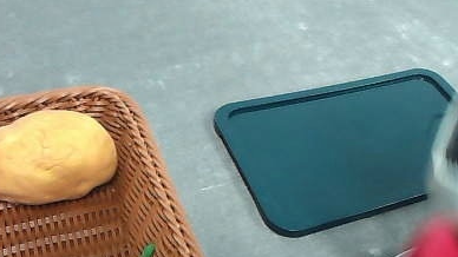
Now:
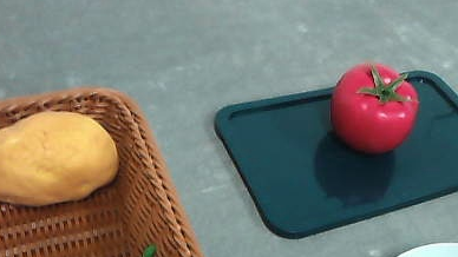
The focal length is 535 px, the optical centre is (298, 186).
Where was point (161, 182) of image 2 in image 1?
[160, 180]
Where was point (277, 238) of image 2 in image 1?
[277, 237]
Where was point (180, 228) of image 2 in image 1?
[179, 226]
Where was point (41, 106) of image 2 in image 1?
[40, 105]
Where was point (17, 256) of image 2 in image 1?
[15, 254]
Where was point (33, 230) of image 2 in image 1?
[31, 229]
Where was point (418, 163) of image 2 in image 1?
[418, 161]
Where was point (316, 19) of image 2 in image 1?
[316, 17]
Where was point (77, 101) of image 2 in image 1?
[76, 100]
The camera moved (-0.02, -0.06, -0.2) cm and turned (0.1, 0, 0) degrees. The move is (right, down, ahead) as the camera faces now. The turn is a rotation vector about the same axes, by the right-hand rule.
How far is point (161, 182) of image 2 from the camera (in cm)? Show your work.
In image 1: (160, 180)
Lens distortion: small
Corrected for the turn = (160, 180) rotated by (-0.1, 0, 0) degrees = (160, 181)
Disparity in x = 160 − 161 = -1 px, too small to triangulate
Depth ≈ 37.8 cm
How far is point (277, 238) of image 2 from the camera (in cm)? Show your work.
In image 1: (277, 237)
Lens distortion: small
Corrected for the turn = (277, 237) rotated by (-0.1, 0, 0) degrees = (277, 238)
Disparity in x = 277 − 277 = 0 px, too small to triangulate
Depth ≈ 43.9 cm
